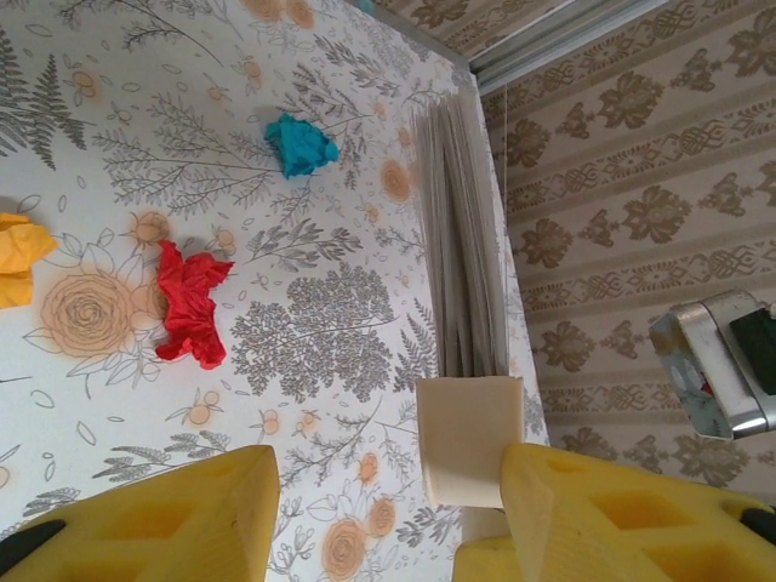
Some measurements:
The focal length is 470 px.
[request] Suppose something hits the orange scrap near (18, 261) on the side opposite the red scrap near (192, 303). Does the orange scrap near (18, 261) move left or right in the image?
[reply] right
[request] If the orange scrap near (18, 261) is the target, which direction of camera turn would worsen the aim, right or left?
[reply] right
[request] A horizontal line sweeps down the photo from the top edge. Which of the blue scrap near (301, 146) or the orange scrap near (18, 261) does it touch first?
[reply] the blue scrap
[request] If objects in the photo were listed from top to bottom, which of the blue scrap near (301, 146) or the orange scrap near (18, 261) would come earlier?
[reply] the blue scrap
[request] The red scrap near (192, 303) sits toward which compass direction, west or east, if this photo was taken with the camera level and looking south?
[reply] east
